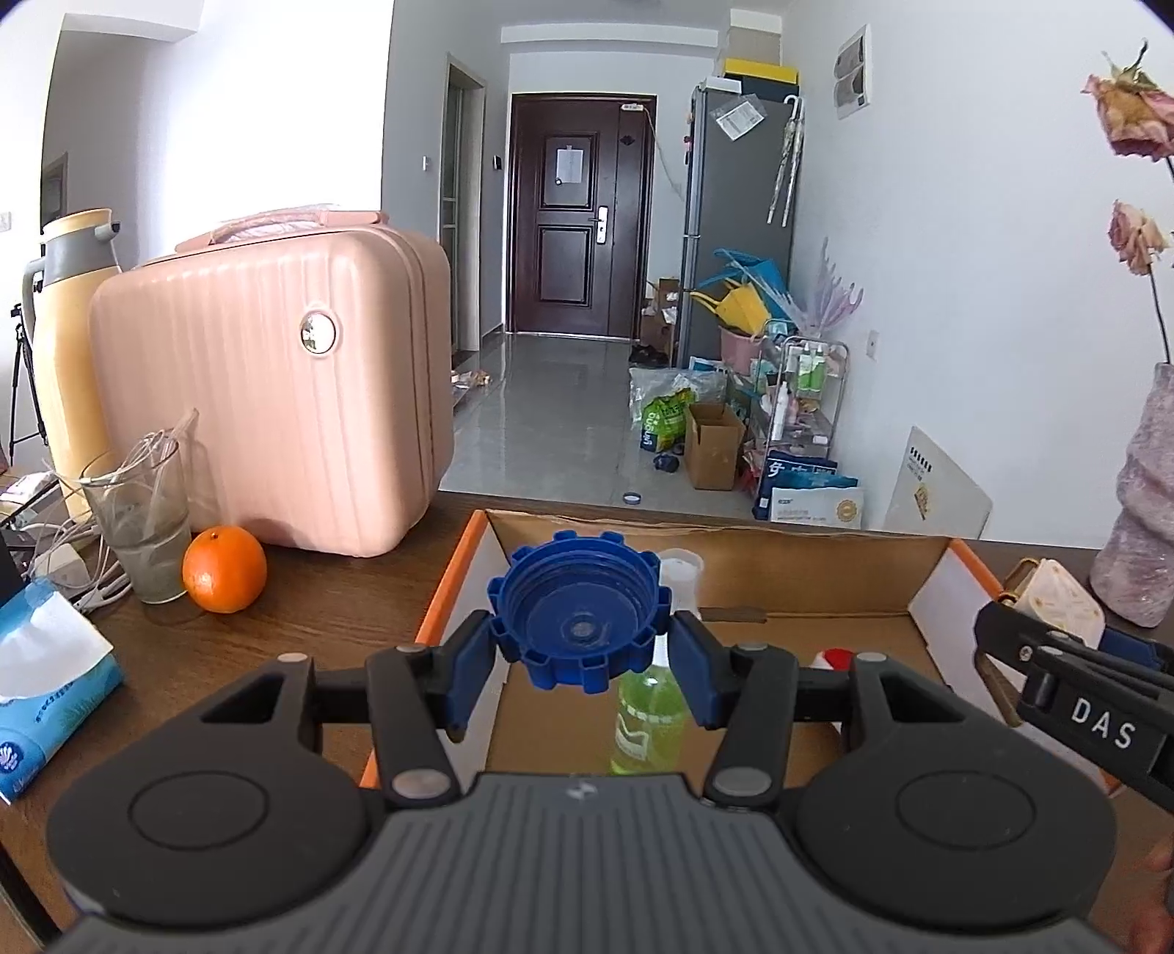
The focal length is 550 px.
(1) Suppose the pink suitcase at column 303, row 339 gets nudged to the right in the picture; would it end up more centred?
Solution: Yes.
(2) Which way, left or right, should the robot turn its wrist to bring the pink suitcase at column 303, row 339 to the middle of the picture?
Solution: Left.
